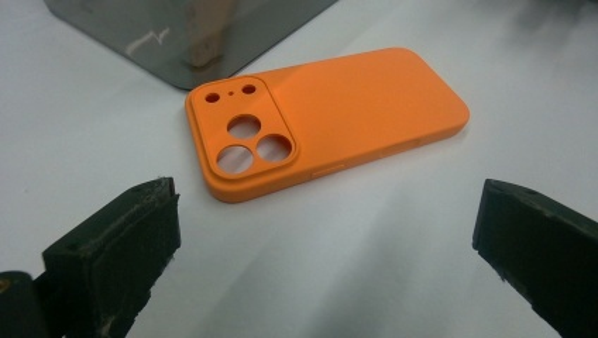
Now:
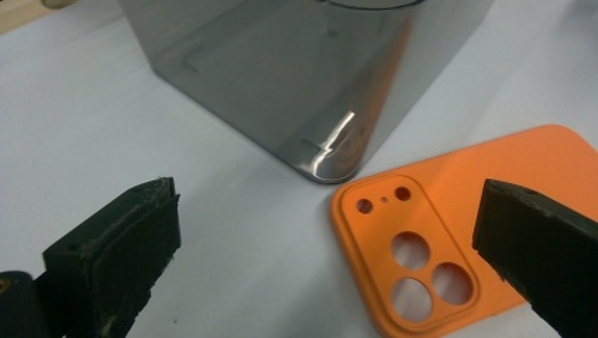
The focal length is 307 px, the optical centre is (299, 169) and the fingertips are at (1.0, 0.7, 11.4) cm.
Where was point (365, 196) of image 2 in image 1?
[215, 91]
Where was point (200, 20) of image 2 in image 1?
out of view
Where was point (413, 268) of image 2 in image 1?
[245, 140]
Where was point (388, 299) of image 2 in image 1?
[213, 158]
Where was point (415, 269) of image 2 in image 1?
[244, 139]
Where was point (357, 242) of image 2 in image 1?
[198, 123]
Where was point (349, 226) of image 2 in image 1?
[194, 112]
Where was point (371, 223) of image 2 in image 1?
[214, 109]
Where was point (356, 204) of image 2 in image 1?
[204, 97]
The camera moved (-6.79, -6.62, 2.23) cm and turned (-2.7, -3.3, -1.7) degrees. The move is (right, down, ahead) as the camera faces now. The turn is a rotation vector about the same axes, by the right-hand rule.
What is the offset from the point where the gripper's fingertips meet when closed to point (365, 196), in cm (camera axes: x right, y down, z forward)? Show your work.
In image 1: (215, 91)
Lens distortion: small
With the camera's turn undone = (215, 91) rotated by (2.7, 3.3, 1.7) degrees = (235, 74)
Parallax in x = 235 - 365 = -130 px
Pixels from centre = 235 - 299 = -64 px
Depth = (focal length * move right - pixels from centre * move ahead) / parallax = (307 * (-6.79) - (-64) * 2.23) / (-130) = (-2084.53 - (-142.72)) / (-130) = -1941.81 / (-130) = 14.9 cm
Right of the camera = (x - centre x) * depth / focal length = (365 - 299) * 14.9 / 307 = 3.2 cm
Down from the camera = (y - centre y) * depth / focal length = (196 - 169) * 14.9 / 307 = 1.3 cm
Offset = (right, down, depth) - fingertips = (3.2, 1.3, 14.9) - (1.0, 0.7, 11.4) = (2.2, 0.6, 3.5) cm
Between the fingers? no
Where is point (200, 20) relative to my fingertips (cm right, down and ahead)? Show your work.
In image 1: out of view, so can't triangulate
Estimated depth ~ 12.6 cm
Right of the camera = (x - centre x) * depth / focal length = (200 - 299) * 12.6 / 307 = -4.1 cm
Down from the camera = (y - centre y) * depth / focal length = (20 - 169) * 12.6 / 307 = -6.1 cm
Offset = (right, down, depth) - fingertips = (-4.1, -6.1, 12.6) - (1.0, 0.7, 11.4) = (-5.1, -6.8, 1.2) cm
Between the fingers? no
